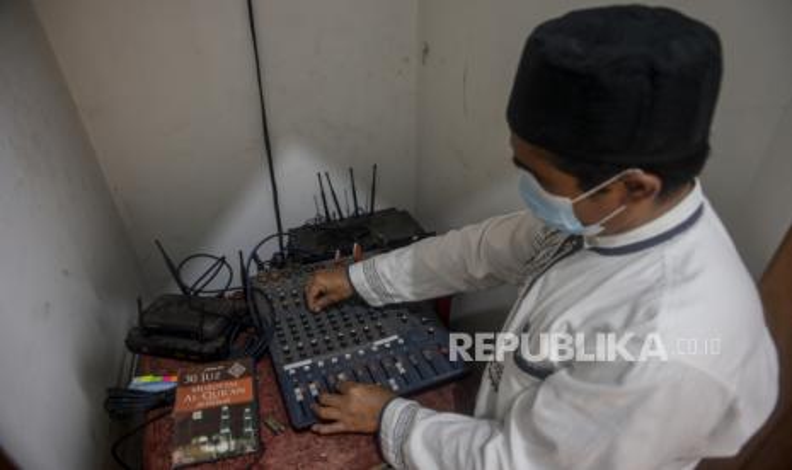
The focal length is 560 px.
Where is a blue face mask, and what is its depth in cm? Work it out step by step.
Position in the image: (562, 205)
Endpoints: (520, 194), (619, 213)
Size in the image = sqrt((619 - 520)**2 + (213 - 194)**2) = 101 px
Real size ~ 14.0 cm
Distance = focal length * real size / size in the image = 560 * 14.0 / 101 = 77.6 cm
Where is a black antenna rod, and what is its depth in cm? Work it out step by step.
Position in the image: (172, 268)
Endpoints: (155, 240), (188, 295)
Size in the image = sqrt((188 - 155)**2 + (295 - 240)**2) = 64 px
Real size ~ 14.0 cm
Distance = focal length * real size / size in the image = 560 * 14.0 / 64 = 122.5 cm
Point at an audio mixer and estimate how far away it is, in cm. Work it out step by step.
Position in the image: (350, 344)
Endpoints: (275, 331), (464, 365)
Size in the image = sqrt((464 - 275)**2 + (365 - 331)**2) = 192 px
Real size ~ 36.7 cm
Distance = focal length * real size / size in the image = 560 * 36.7 / 192 = 107.0 cm
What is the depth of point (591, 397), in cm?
71.0
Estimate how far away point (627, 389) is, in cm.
68.0
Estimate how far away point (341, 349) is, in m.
1.059
